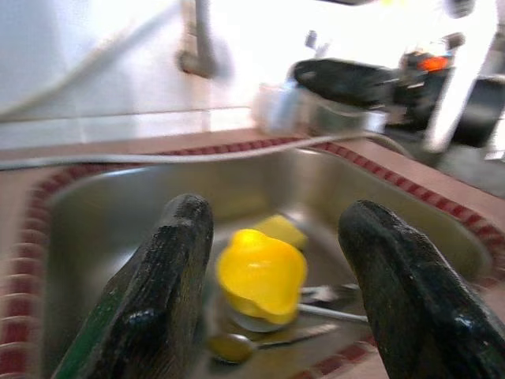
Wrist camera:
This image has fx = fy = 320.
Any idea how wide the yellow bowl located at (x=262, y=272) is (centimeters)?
10.4 cm

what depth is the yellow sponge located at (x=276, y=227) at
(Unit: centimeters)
51.0 cm

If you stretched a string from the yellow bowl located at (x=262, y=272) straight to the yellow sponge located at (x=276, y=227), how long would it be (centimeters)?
13.1 cm

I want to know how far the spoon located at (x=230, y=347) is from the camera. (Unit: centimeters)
34.5 cm

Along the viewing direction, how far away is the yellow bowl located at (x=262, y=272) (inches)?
15.3 in

